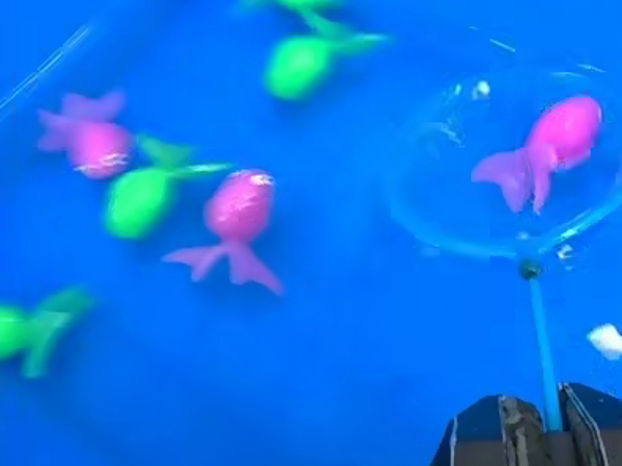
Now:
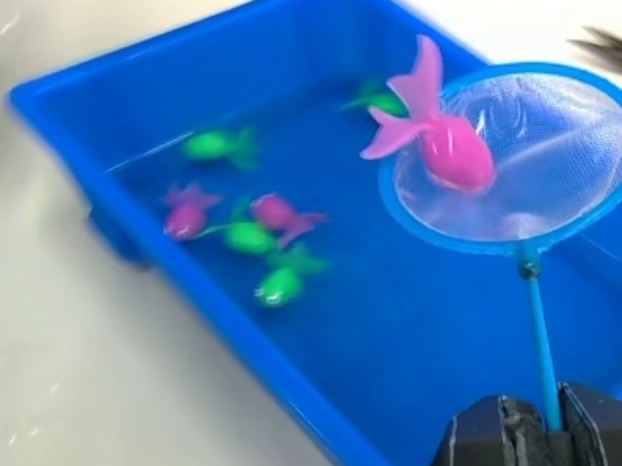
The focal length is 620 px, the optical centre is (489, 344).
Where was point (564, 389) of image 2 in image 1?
on the gripper
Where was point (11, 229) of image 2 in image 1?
out of view
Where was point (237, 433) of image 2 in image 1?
out of view
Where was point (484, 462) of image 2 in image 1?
on the gripper
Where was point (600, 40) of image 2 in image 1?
out of view
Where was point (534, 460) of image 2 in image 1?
on the gripper
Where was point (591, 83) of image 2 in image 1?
out of view
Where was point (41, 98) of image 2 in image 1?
out of view
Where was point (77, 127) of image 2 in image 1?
out of view
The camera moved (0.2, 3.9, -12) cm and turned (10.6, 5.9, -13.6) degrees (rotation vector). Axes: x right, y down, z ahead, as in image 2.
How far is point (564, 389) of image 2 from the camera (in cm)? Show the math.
Match in image 1: it moves with the camera, so can't triangulate
Estimated depth ≈ 8.9 cm
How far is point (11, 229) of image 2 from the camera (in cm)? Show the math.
Match in image 1: out of view, so can't triangulate
Estimated depth ≈ 33.8 cm
